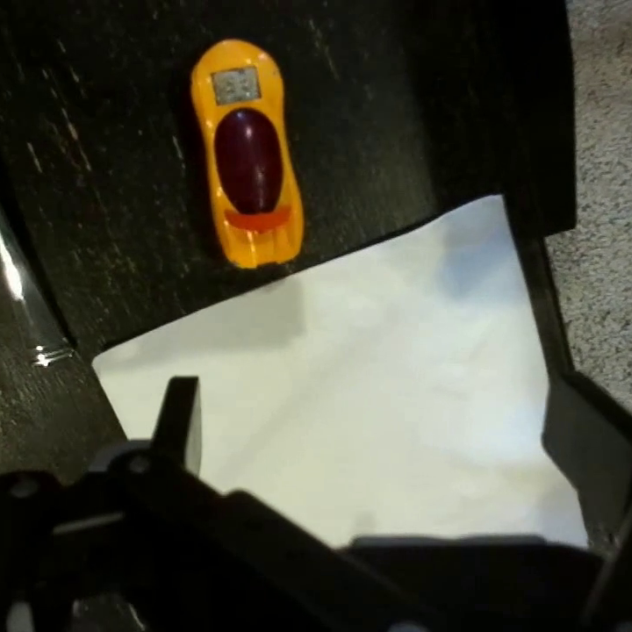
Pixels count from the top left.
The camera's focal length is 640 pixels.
Q1. Before I do anything, I need to know how wide the orange car is. Reply in plain English.
A1. To fit around the orange car, the fingers should spread 2.7 centimeters.

Q2. Depth of the white sheet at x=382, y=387 from the viewer? Reply in plain English.
A2. From where the picture was taken, the white sheet is about 25.4 centimeters away.

Q3. How long do you think the orange car is? Reply in plain English.
A3. At its longest, the orange car measures roughly 7.3 centimeters.

